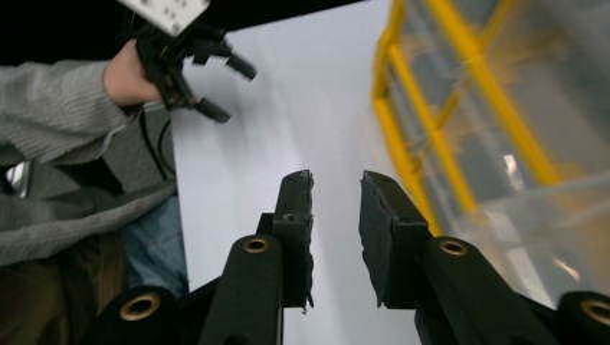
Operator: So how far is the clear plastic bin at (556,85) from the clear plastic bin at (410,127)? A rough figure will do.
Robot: About 18 cm apart.
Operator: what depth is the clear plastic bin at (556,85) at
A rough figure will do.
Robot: 16 cm from the camera.
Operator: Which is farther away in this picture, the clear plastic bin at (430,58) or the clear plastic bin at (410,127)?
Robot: The clear plastic bin at (410,127) is deeper.
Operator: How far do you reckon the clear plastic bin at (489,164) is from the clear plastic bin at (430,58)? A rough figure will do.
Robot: About 11 cm.
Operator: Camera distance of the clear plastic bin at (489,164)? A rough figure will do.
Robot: Maybe 23 cm.
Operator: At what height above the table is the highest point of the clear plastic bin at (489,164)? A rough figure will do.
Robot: It reaches 20 cm.
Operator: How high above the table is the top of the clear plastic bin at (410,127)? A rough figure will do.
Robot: Its top is 10 cm up.
